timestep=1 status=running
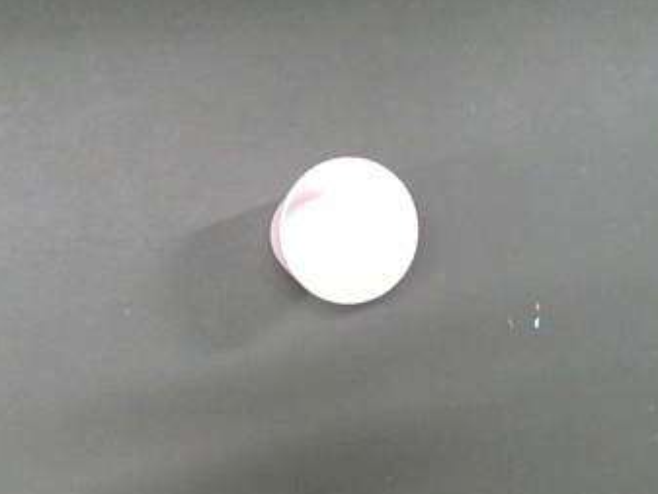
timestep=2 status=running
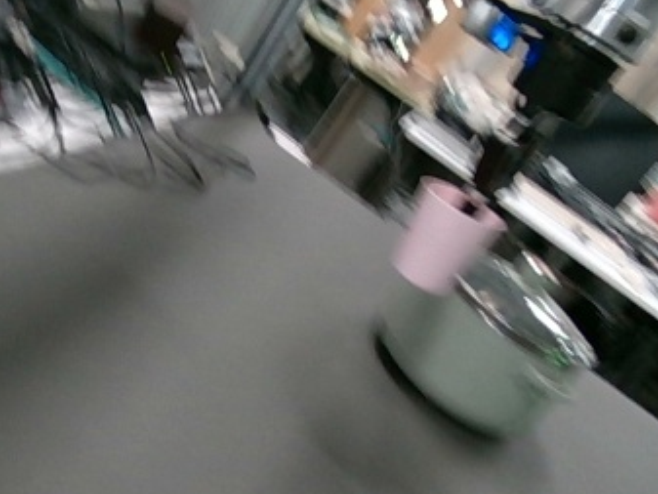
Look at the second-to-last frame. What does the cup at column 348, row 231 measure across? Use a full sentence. To fit around the cup at column 348, row 231, the fingers should spread 77mm.
